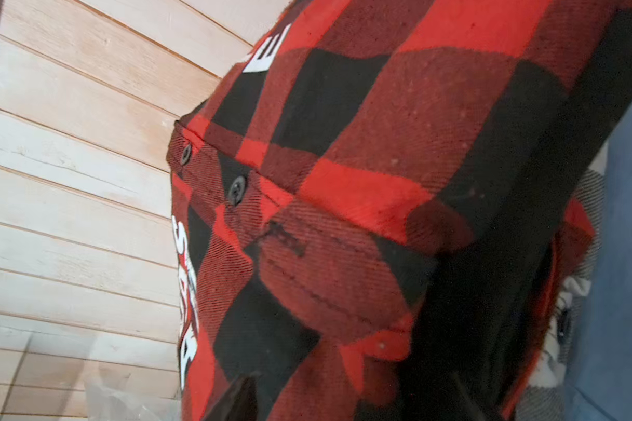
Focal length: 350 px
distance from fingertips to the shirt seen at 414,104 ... 76 mm.
